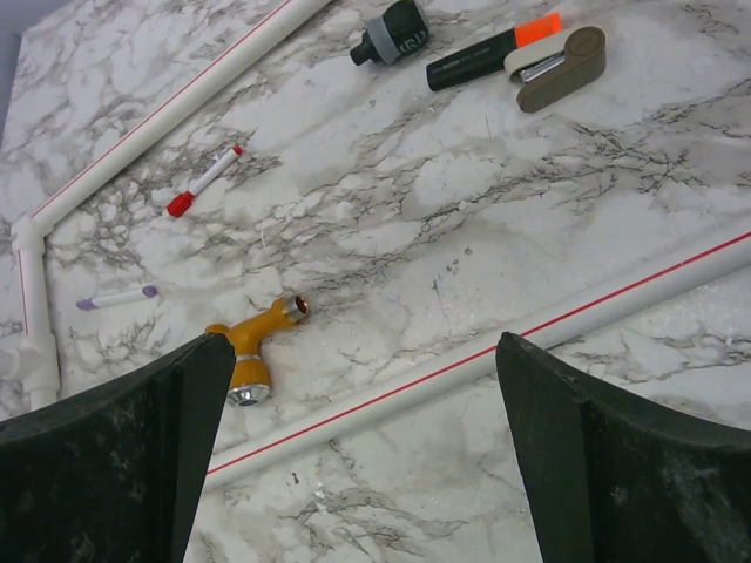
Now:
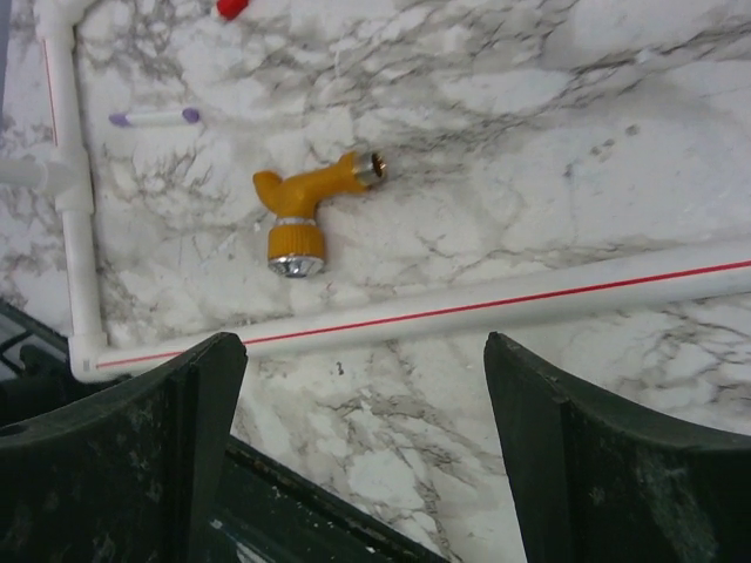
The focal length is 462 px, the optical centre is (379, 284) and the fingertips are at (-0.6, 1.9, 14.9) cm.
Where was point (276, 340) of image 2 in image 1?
[237, 462]
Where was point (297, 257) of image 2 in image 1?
[247, 385]
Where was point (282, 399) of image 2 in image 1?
[248, 522]
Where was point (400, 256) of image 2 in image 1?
[330, 370]
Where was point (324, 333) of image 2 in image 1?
[278, 445]
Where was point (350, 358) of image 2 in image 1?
[302, 466]
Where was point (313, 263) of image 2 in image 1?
[261, 389]
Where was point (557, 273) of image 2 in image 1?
[441, 357]
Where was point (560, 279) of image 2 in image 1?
[448, 357]
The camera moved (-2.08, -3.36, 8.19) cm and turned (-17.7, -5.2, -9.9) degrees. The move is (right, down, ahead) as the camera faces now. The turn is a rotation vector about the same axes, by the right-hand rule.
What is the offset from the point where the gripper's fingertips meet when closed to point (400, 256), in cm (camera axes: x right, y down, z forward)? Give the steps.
Match in image 1: (330, 370)
Lens distortion: small
With the camera's turn undone = (330, 370) rotated by (17.7, 5.2, 9.9) degrees = (371, 221)
Disparity in y = 221 - 256 = -35 px
Pixels from centre = 221 - 284 = -63 px
Depth = (focal length * move down - pixels from centre * move ahead) / disparity = (462 * (-3.36) - (-63) * 8.19) / (-35) = (-1552.32 - (-515.97)) / (-35) = -1036.35 / (-35) = 29.6 cm
Right of the camera = (x - centre x) * depth / focal length = (400 - 379) * 29.6 / 462 = 1.3 cm
Down from the camera = (y - centre y) * depth / focal length = (256 - 284) * 29.6 / 462 = -1.8 cm
Offset = (right, down, depth) - fingertips = (1.3, -1.8, 29.6) - (-0.6, 1.9, 14.9) = (1.9, -3.7, 14.7) cm
Would closing now pinch that exact spot? no
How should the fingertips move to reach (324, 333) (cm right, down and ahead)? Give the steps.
Match in image 1: (278, 445)
Lens distortion: small
With the camera's turn undone = (278, 445) rotated by (17.7, 5.2, 9.9) degrees = (313, 281)
Disparity in y = 281 - 333 = -52 px
Pixels from centre = 281 - 284 = -3 px
Depth = (focal length * move down - pixels from centre * move ahead) / disparity = (462 * (-3.36) - (-3) * 8.19) / (-52) = (-1552.32 - (-24.57)) / (-52) = -1527.75 / (-52) = 29.4 cm
Right of the camera = (x - centre x) * depth / focal length = (324 - 379) * 29.4 / 462 = -3.5 cm
Down from the camera = (y - centre y) * depth / focal length = (333 - 284) * 29.4 / 462 = 3.1 cm
Offset = (right, down, depth) - fingertips = (-3.5, 3.1, 29.4) - (-0.6, 1.9, 14.9) = (-2.9, 1.2, 14.5) cm
Would closing now pinch that exact spot? no
